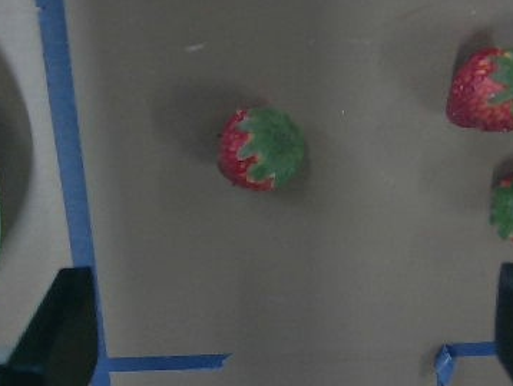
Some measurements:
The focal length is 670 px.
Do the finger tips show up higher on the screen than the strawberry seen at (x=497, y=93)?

No.

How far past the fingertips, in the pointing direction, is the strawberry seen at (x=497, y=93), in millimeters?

Looks like 79 millimeters.

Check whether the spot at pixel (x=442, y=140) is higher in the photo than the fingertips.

Yes.

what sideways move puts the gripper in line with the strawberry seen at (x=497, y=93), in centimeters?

About 7.2 centimeters to the right, I think.

